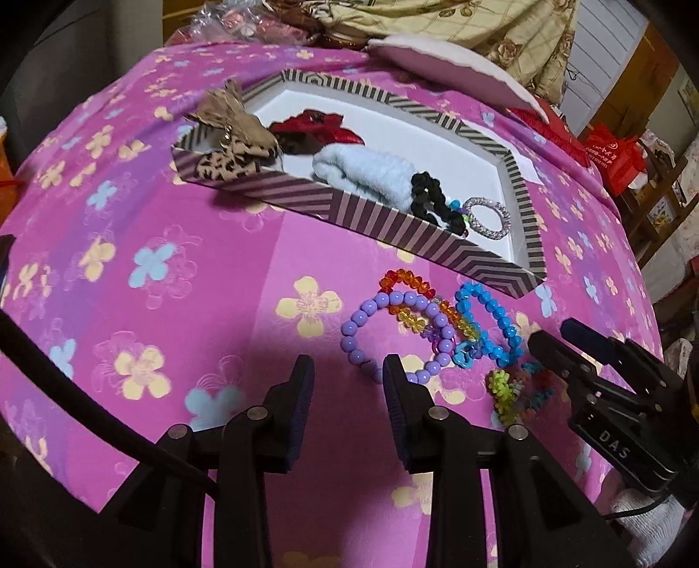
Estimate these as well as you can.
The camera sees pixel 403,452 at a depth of 71 mm.
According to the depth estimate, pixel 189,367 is 134 mm from the camera.
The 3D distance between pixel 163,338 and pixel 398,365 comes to 139 mm.
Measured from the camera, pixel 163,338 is 137 mm away.
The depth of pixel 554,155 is 419 mm.
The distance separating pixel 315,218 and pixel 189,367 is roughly 139 mm.
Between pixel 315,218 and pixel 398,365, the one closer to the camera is pixel 398,365.
